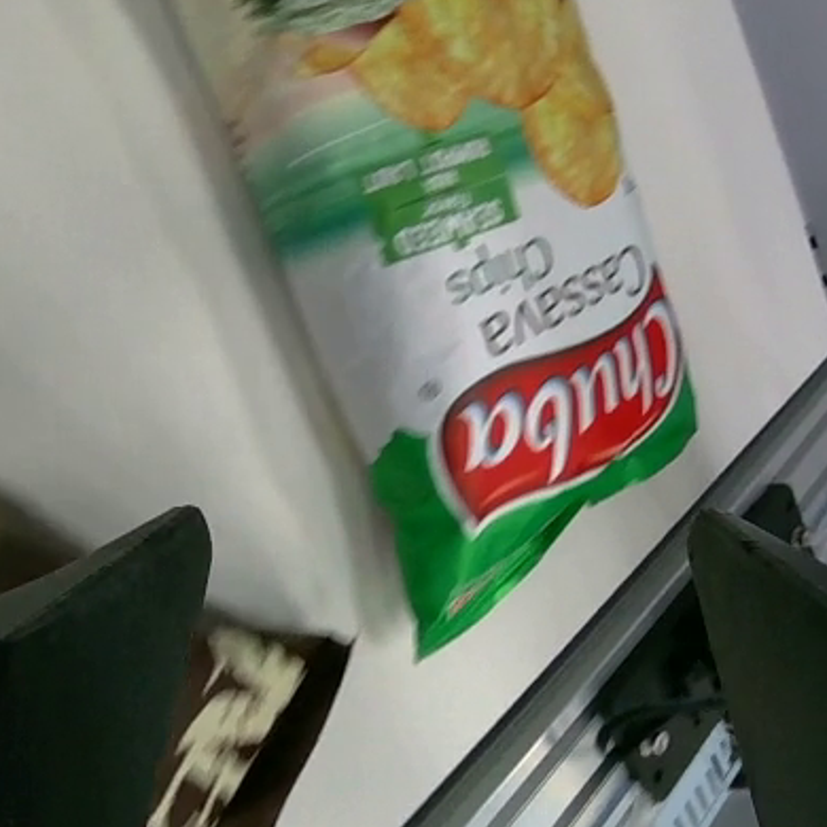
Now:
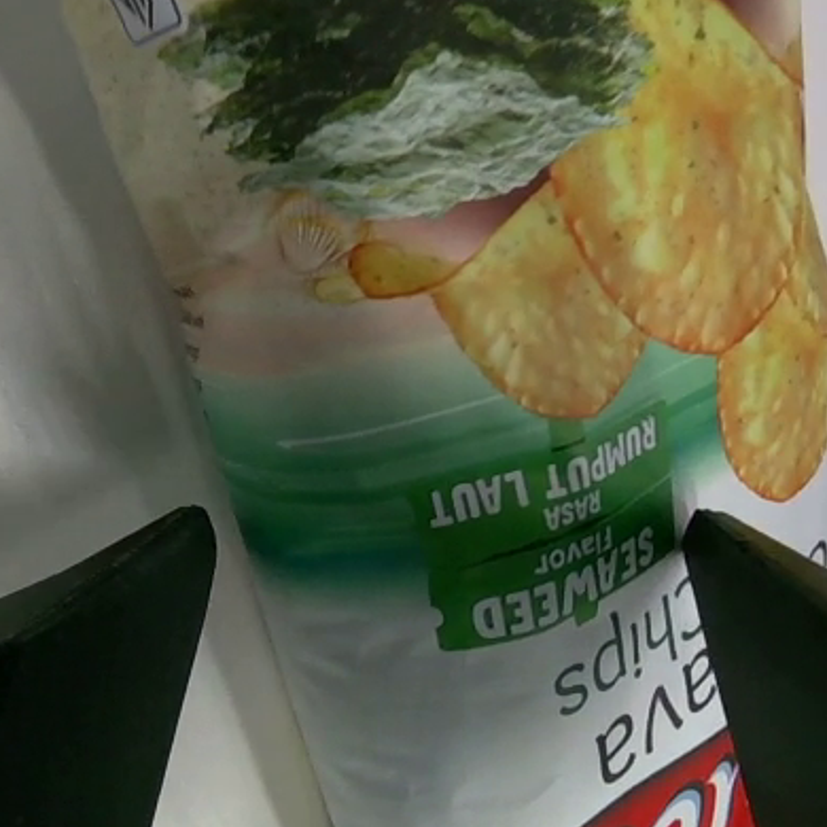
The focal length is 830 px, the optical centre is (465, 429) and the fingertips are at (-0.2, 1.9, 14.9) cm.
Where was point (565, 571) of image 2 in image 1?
[443, 216]
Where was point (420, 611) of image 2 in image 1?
[371, 245]
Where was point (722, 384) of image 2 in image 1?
[526, 127]
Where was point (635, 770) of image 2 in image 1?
[512, 352]
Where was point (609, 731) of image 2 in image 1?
[489, 320]
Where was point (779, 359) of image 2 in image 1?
[563, 118]
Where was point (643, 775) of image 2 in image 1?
[519, 356]
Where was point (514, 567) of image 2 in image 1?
[412, 211]
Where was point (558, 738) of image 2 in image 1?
[456, 317]
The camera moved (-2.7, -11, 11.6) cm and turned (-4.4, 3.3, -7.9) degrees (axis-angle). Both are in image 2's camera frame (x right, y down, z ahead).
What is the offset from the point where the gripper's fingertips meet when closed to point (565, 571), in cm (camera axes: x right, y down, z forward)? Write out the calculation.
In image 1: (443, 216)
Lens distortion: small
With the camera's turn undone = (443, 216) rotated by (4.4, -3.3, 7.9) degrees = (429, 142)
Disparity in y = 142 - 571 = -429 px
Pixels from centre = 142 - 429 = -287 px
Depth = (focal length * move down - pixels from centre * move ahead) / disparity = (830 * (-11) - (-287) * 11.6) / (-429) = (-9130 - (-3329.2)) / (-429) = -5800.8 / (-429) = 13.5 cm
Right of the camera = (x - centre x) * depth / focal length = (565 - 465) * 13.5 / 830 = 1.6 cm
Down from the camera = (y - centre y) * depth / focal length = (571 - 429) * 13.5 / 830 = 2.3 cm
From the fingertips = (right, down, depth) - fingertips = (1.6, 2.3, 13.5) - (-0.2, 1.9, 14.9) = (1.8, 0.4, -1.4) cm
Is that point where the fingertips would close? yes
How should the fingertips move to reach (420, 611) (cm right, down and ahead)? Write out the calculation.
In image 1: (371, 245)
Lens distortion: small
With the camera's turn undone = (371, 245) rotated by (4.4, -3.3, 7.9) degrees = (351, 160)
Disparity in y = 160 - 611 = -451 px
Pixels from centre = 160 - 429 = -269 px
Depth = (focal length * move down - pixels from centre * move ahead) / disparity = (830 * (-11) - (-269) * 11.6) / (-451) = (-9130 - (-3120.4)) / (-451) = -6009.6 / (-451) = 13.3 cm
Right of the camera = (x - centre x) * depth / focal length = (420 - 465) * 13.3 / 830 = -0.7 cm
Down from the camera = (y - centre y) * depth / focal length = (611 - 429) * 13.3 / 830 = 2.9 cm
From the fingertips = (right, down, depth) - fingertips = (-0.7, 2.9, 13.3) - (-0.2, 1.9, 14.9) = (-0.5, 1.0, -1.6) cm
Is that point where the fingertips would close? yes
